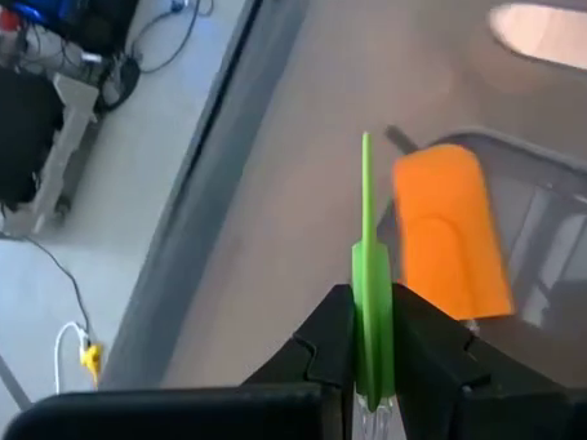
depth from camera for pixel [493, 189]
Give it in centimetres.
13.7 centimetres.
What margin of depth does pixel [150, 323] have over pixel [573, 410]? Give it in centimetres.
17.2 centimetres.
How far from the camera would you say pixel [3, 25] is? Give it in centimetres.
199.9 centimetres.
If I'm looking through this camera, how far away is pixel [94, 356]? Give it in centimetres.
164.3 centimetres.
depth of pixel [250, 106]
Give it in centimetres.
20.3 centimetres.
Report the depth value at pixel [173, 290]. Give it in centimetres.
20.6 centimetres.
